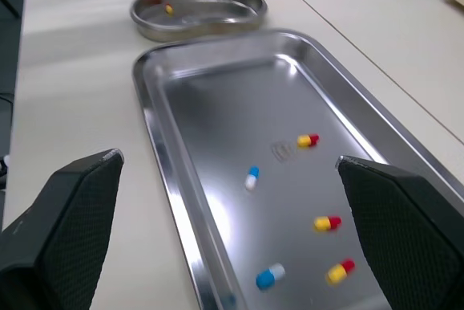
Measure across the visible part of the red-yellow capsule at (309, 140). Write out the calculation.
Physical span ≈ 1.8 cm
Edge pixels: (297, 140), (317, 140)
Span in pixels = 317 - 297 = 20 px
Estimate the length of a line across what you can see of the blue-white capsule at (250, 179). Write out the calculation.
Physical span ≈ 2.1 cm
Edge pixels: (247, 190), (256, 166)
Span in pixels = √((256 - 247)² + (190 - 166)²) = 26 px
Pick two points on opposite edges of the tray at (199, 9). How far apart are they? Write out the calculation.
Physical span ≈ 17.4 cm
Edge pixels: (133, 19), (264, 0)
Span in pixels = √((264 - 133)² + (19 - 0)²) = 132 px
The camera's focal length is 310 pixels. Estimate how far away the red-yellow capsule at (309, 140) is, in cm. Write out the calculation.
Depth = focal length × physical span / span in pixels = 310 × 1.8 / 20 = 27.9 cm
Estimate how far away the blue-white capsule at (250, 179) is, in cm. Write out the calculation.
Depth = focal length × physical span / span in pixels = 310 × 2.1 / 26 = 25.0 cm
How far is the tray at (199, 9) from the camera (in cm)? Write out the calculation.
Depth = focal length × physical span / span in pixels = 310 × 17.4 / 132 = 40.9 cm
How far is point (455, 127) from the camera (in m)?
0.30
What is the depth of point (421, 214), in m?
0.07
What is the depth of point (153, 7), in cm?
42.1
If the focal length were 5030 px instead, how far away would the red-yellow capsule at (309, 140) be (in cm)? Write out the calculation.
Depth = focal length × physical span / span in pixels = 5030 × 1.8 / 20 = 452.7 cm
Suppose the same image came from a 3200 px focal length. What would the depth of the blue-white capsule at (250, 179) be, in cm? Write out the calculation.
Depth = focal length × physical span / span in pixels = 3200 × 2.1 / 26 = 258.5 cm
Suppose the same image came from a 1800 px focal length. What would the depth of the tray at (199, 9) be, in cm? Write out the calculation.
Depth = focal length × physical span / span in pixels = 1800 × 17.4 / 132 = 237.3 cm
